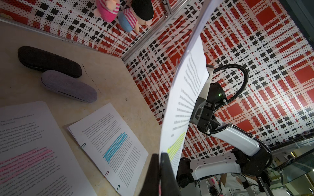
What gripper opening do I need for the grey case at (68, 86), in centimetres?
It's about 6.2 centimetres across.
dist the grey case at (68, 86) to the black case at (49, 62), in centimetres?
roughly 8.7 centimetres
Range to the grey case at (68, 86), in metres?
The camera is 0.349 metres from the grey case at (68, 86).
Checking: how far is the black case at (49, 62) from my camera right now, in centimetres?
Its depth is about 33.9 centimetres.
